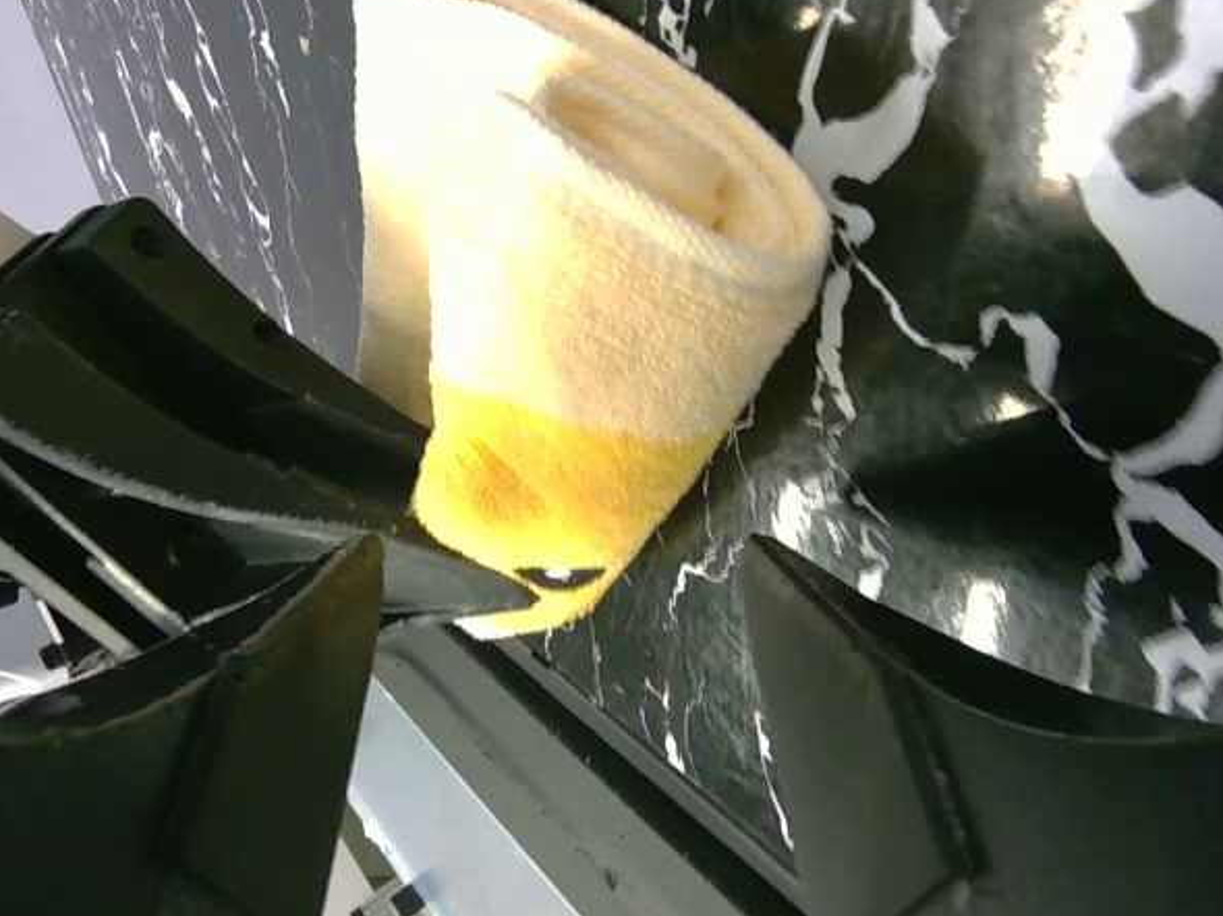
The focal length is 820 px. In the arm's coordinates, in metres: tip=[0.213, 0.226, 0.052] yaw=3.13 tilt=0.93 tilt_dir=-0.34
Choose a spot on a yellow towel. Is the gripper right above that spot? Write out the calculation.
Yellow towel: pixel (595, 249)
Where the gripper would land: (607, 526)
Error right in the image ≈ 0.008 m
Error up in the image ≈ 0.060 m
Image right, in the arm's axes = (cos(yaw), sin(yaw)) = (cos(3.13), sin(3.13)) = (-1.000, 0.012)
Image up, in the arm's axes = (-sin(yaw), cos(yaw)) = (-0.012, -1.000)
Move = error right · image right + error up · image up = 0.008 · (-1.000, 0.012) + 0.060 · (-0.012, -1.000) = (-0.009, -0.060) m
Goal = tip + move = (0.213, 0.226) + (-0.009, -0.060) = (0.204, 0.166) m
Length of the move = √((-0.009)² + (-0.060)²) = 0.061 m
Lined up (within 0.02 m)? 0.061 ≥ 0.02, so no
